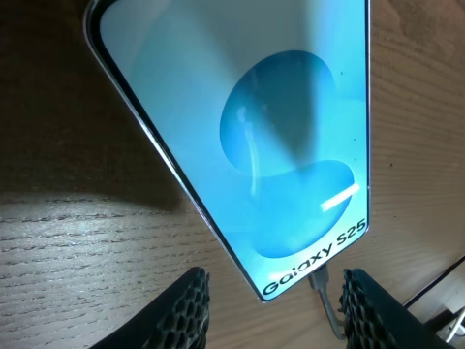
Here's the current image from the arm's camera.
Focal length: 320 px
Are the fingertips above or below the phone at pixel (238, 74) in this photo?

below

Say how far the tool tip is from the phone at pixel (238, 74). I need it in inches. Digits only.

2.4

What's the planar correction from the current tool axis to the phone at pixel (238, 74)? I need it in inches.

0.3 to the left / 2.4 up

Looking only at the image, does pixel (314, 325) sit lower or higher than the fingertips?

lower

